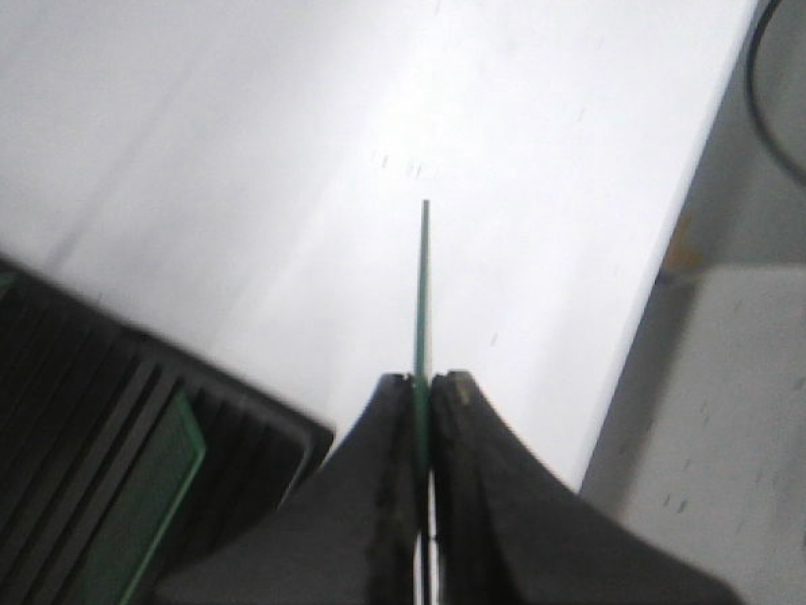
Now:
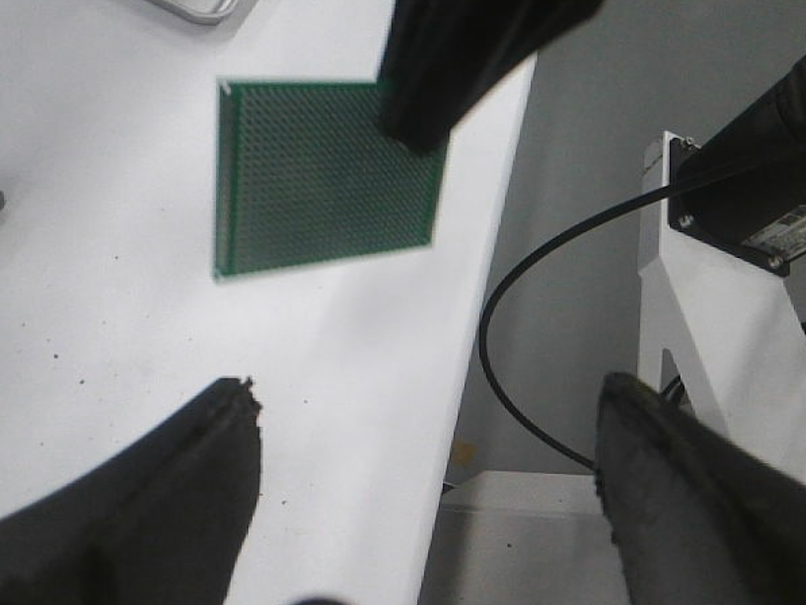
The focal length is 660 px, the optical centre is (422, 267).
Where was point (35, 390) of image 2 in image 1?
[414, 40]
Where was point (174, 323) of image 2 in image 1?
[503, 1]
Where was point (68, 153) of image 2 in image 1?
out of view
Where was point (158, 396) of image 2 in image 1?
[494, 52]
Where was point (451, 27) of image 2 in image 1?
out of view
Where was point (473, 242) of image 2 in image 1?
out of view
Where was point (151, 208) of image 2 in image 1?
out of view
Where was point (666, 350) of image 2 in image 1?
out of view
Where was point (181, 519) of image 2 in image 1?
on the gripper
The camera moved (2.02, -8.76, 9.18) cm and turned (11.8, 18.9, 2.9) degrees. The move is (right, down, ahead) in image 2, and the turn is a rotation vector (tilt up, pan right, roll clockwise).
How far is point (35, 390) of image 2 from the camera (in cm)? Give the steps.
Match in image 1: (414, 40)
Lens distortion: small
Without the rotation = (414, 40) rotated by (-11.8, -18.9, -2.9) degrees = (184, 182)
Parallax in y = 182 - 390 = -208 px
Pixels from centre = 182 - 267 = -85 px
Depth = (focal length * move down - pixels from centre * move ahead) / parallax = (660 * (-8.76) - (-85) * 9.18) / (-208) = (-5781.6 - (-780.3)) / (-208) = -5001.3 / (-208) = 24.0 cm
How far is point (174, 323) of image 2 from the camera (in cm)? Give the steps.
Match in image 1: (503, 1)
Lens distortion: small
Without the rotation = (503, 1) rotated by (-11.8, -18.9, -2.9) degrees = (274, 149)
Parallax in y = 149 - 323 = -174 px
Pixels from centre = 149 - 267 = -118 px
Depth = (focal length * move down - pixels from centre * move ahead) / parallax = (660 * (-8.76) - (-118) * 9.18) / (-174) = (-5781.6 - (-1083.24)) / (-174) = -4698.36 / (-174) = 27.0 cm
